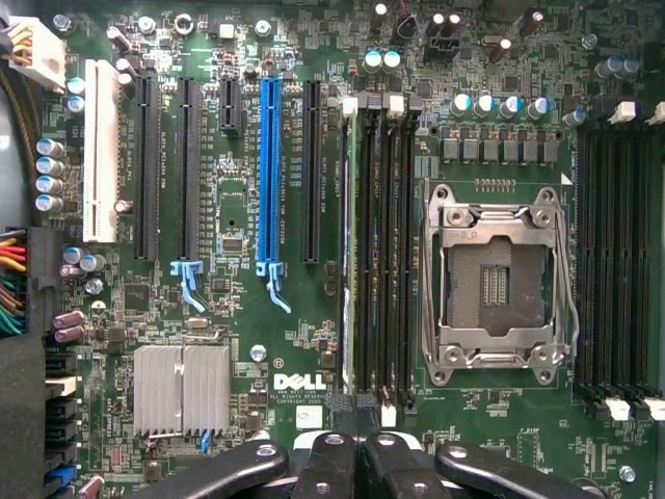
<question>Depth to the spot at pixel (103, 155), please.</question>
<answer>19.8 centimetres.</answer>
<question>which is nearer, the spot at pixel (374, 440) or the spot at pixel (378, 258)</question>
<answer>The spot at pixel (374, 440).</answer>
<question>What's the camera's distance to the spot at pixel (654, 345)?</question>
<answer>21.8 centimetres.</answer>
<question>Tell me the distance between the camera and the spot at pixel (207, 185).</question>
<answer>21.0 centimetres.</answer>
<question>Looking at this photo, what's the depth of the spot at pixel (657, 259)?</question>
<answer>21.9 centimetres.</answer>
